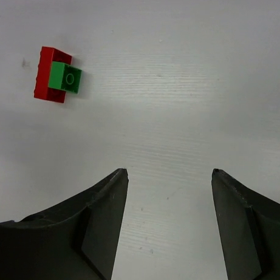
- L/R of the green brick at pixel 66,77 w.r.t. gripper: Left
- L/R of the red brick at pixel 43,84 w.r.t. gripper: Left
